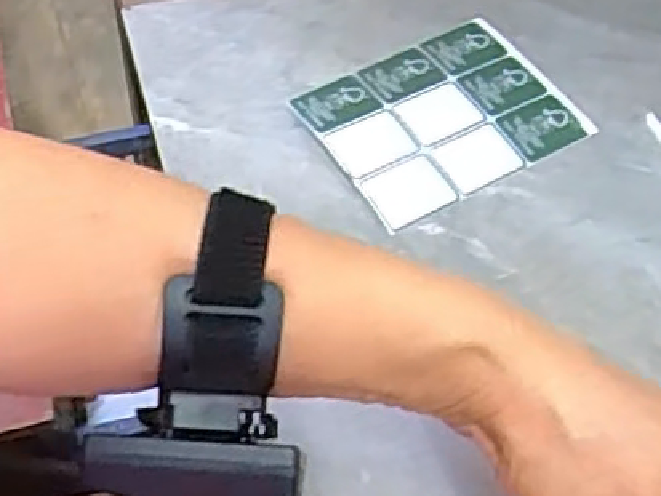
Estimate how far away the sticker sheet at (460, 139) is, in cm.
51.8
